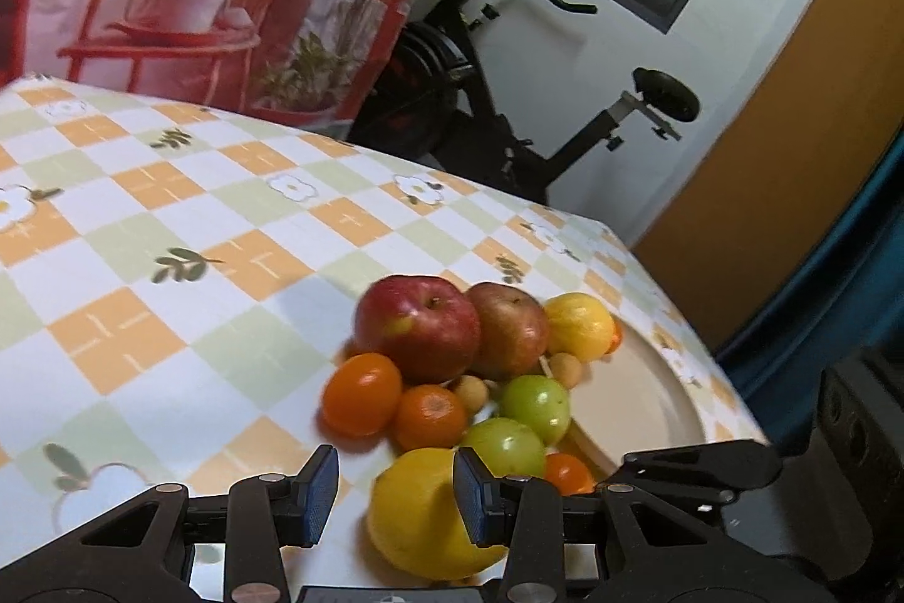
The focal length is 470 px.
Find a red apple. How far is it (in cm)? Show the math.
Location: (418, 320)
Edge pixels: (354, 328), (479, 331)
Span in pixels = √((479 − 354)² + (331 − 328)²) = 125 px
True span ≈ 6.8 cm
Distance from the camera = focal length × true span / span in pixels = 470 × 6.8 / 125 = 25.6 cm
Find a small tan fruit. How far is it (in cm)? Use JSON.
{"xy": [470, 388], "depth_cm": 26.8}
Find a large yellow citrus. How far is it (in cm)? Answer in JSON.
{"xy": [582, 326], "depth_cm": 32.8}
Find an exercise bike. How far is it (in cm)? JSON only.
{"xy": [411, 116], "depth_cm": 136.2}
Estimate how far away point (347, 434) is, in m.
0.235
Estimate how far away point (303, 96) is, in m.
1.085
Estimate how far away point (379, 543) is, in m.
0.174
